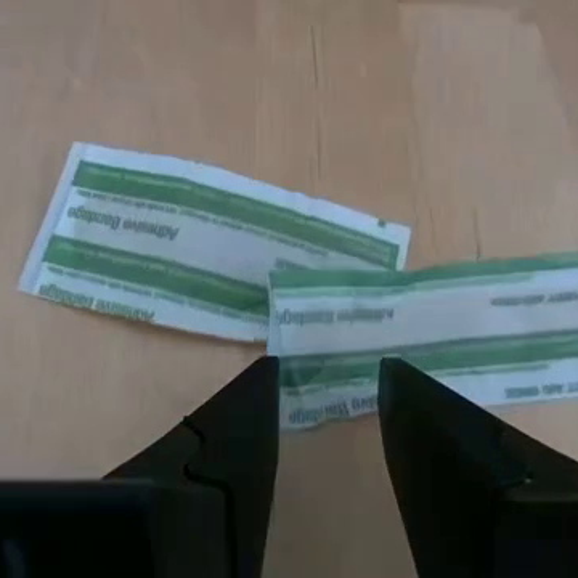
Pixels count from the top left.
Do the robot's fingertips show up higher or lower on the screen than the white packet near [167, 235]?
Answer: lower
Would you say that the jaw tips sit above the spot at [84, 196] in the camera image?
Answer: no
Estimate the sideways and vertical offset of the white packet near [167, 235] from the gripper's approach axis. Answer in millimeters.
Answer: left by 38, then up by 26
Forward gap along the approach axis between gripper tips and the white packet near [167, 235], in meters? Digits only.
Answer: 0.025
